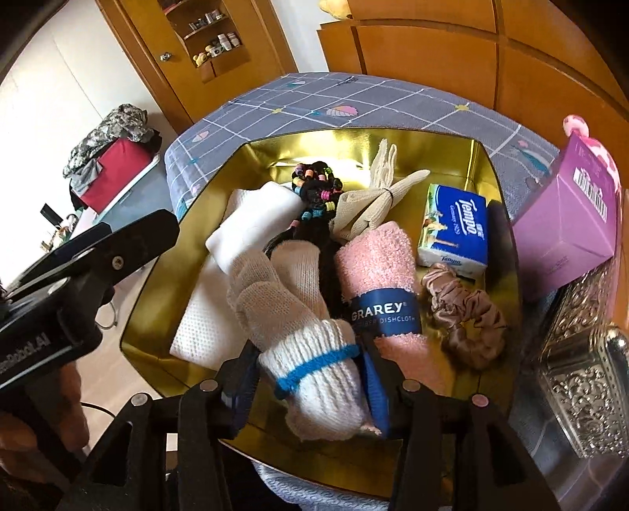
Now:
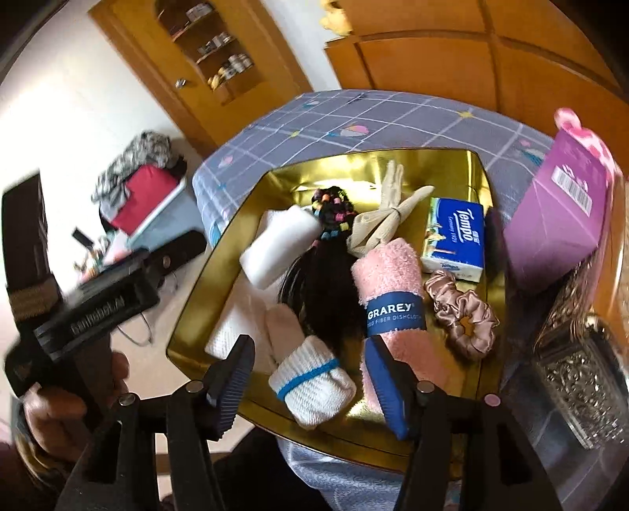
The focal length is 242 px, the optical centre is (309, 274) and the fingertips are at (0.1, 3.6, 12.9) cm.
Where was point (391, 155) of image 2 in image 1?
[384, 135]
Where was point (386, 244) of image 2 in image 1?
[375, 229]
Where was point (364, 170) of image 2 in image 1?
[352, 149]
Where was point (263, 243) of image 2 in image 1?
[233, 222]
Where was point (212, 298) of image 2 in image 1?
[171, 286]
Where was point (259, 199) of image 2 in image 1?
[231, 174]
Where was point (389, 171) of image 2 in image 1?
[381, 150]
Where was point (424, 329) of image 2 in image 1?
[418, 334]
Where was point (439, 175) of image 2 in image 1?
[435, 162]
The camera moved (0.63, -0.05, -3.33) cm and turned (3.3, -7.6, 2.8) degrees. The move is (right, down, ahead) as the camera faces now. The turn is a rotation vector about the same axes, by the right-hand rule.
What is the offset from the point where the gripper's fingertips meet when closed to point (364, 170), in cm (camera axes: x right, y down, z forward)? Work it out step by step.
Match in image 1: (352, 149)
Lens distortion: large, but it mostly cancels out here
Without the rotation = (352, 149) rotated by (-3.3, 7.6, -2.8) degrees = (378, 160)
Shift in x = 378 - 364 = 14 px
Pixels from centre = 378 - 309 = 69 px
Depth = (focal length * move right - pixels from centre * move ahead) / shift = (242 * 0.63 - 69 * (-3.33)) / 14 = (152.46 - (-229.77)) / 14 = 382.23 / 14 = 27.3 cm
Right of the camera: about 6.8 cm
Down from the camera: about -12.8 cm
Offset = (right, down, depth) - fingertips = (6.8, -12.8, 27.3) - (0.1, 3.6, 12.9) = (6.7, -16.4, 14.4) cm
Between the fingers? no
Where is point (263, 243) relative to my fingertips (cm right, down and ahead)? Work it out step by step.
Match in image 1: (233, 222)
Lens distortion: small
Without the rotation = (233, 222) rotated by (-3.3, 7.6, -2.8) degrees = (266, 241)
Shift in x = 266 - 263 = 3 px, too small to triangulate
Depth by eye: about 27.1 cm
Right of the camera: about -5.3 cm
Down from the camera: about -3.5 cm
Offset = (right, down, depth) - fingertips = (-5.3, -3.5, 27.1) - (0.1, 3.6, 12.9) = (-5.4, -7.1, 14.2) cm
Between the fingers? no
